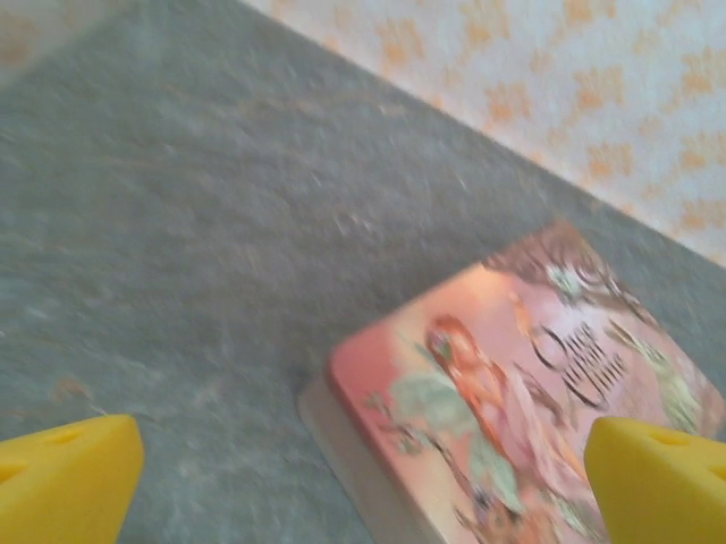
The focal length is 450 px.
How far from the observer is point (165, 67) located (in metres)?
0.403

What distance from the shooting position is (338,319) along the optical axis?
336 millimetres

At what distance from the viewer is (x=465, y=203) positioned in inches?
17.90

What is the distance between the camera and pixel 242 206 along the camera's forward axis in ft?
1.169

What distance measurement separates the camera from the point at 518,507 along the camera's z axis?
218mm

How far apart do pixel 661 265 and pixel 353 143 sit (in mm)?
395

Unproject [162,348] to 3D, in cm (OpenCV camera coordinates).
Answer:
(-12.3, 4.8, 28.1)

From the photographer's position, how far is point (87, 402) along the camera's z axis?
252 mm

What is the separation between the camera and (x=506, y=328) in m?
0.274

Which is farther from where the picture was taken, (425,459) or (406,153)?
(406,153)

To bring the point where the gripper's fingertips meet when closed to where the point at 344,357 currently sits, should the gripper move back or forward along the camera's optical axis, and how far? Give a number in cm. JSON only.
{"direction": "forward", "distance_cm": 13.6}

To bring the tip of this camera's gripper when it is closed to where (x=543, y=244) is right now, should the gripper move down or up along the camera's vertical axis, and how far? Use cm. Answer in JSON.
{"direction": "up", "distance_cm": 5.6}

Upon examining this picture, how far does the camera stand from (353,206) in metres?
0.397

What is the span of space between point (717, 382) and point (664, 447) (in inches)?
19.73

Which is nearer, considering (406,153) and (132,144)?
(132,144)

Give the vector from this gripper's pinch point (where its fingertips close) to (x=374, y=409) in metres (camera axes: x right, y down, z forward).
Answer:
(0.007, 0.033, 0.126)

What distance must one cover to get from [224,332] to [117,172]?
150 millimetres

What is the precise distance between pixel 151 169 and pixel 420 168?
0.830 feet

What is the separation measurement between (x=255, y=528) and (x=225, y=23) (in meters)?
0.469

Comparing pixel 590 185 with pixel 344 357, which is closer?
pixel 344 357

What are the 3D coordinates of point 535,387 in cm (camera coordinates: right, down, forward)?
(10.4, 6.7, 26.0)

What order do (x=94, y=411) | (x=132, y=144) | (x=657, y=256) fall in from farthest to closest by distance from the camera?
(x=657, y=256) > (x=132, y=144) > (x=94, y=411)

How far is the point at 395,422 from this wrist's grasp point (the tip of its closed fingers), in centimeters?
13.3

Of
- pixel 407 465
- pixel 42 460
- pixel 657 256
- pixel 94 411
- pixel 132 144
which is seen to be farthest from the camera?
pixel 657 256

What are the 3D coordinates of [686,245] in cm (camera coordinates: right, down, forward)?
(42.5, -3.6, 57.0)

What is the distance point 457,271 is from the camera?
0.403 meters

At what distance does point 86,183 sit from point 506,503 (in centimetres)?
33.8
